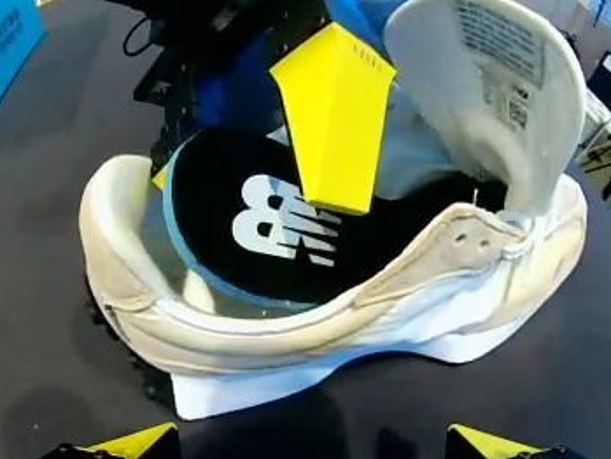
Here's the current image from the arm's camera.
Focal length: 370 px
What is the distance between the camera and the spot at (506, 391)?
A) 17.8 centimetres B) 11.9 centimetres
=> A)
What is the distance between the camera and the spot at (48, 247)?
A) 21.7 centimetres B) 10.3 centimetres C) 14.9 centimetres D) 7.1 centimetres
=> A)
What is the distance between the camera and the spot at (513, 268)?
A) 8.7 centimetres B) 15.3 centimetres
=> B)
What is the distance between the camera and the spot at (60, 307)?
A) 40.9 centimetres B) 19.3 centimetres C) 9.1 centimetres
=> B)
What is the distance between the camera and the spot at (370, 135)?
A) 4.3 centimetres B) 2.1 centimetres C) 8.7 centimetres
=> C)
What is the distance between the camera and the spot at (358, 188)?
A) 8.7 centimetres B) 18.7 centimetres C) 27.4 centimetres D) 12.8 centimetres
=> A)
